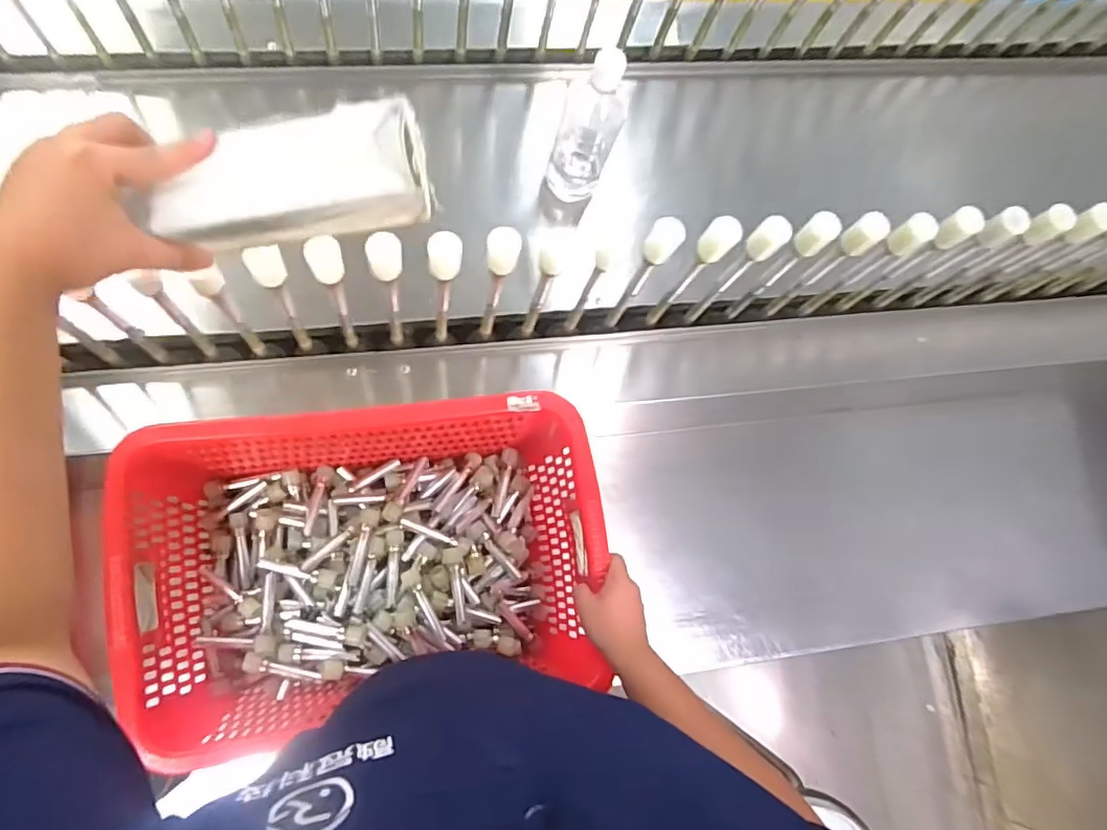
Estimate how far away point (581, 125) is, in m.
0.613
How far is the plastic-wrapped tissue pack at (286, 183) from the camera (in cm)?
41.7
